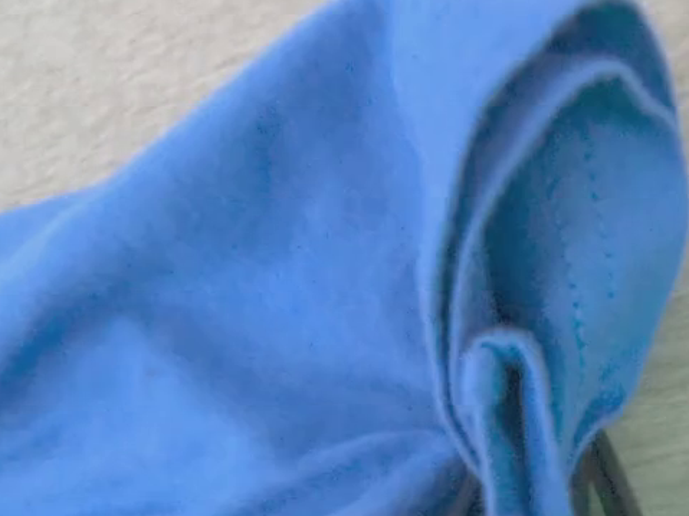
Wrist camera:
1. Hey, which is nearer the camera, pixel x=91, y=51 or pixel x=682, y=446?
pixel x=682, y=446
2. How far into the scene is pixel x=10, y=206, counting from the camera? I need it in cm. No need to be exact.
around 17 cm
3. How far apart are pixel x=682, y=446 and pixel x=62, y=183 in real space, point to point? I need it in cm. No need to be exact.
around 13 cm
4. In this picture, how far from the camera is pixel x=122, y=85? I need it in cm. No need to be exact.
around 16 cm
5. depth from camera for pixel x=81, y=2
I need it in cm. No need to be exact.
around 18 cm
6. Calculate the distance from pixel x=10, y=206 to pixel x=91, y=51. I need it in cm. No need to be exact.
around 3 cm
